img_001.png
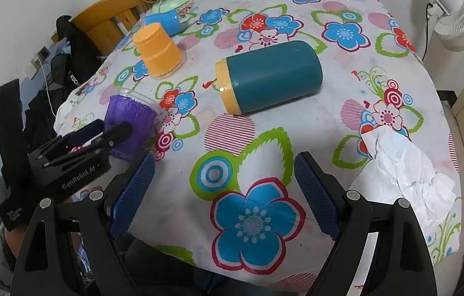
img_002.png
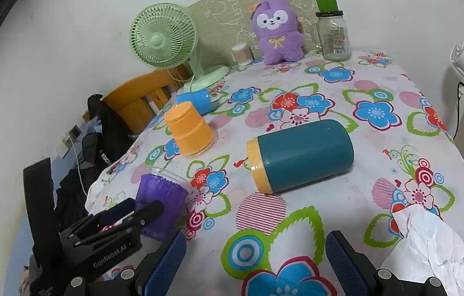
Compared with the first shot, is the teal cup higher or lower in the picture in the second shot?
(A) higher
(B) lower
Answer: B
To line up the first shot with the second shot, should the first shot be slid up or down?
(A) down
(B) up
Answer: A
